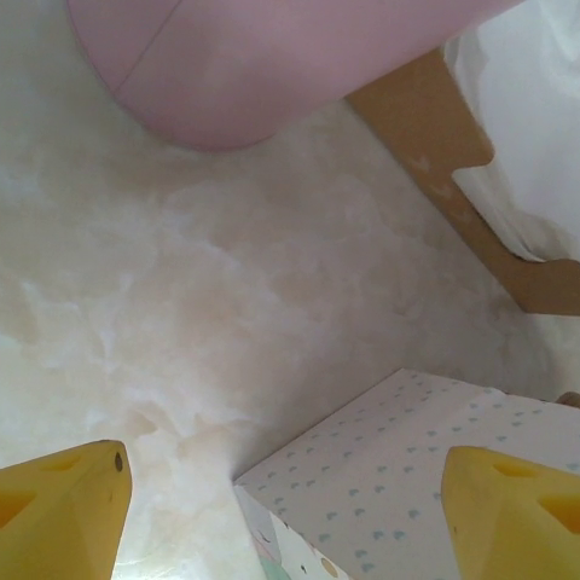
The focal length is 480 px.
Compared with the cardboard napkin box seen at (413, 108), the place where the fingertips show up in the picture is lower.
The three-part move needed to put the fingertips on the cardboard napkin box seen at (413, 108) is 5.6 centimeters right, 5.4 centimeters up and 15.7 centimeters forward.
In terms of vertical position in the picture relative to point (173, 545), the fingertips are further up.
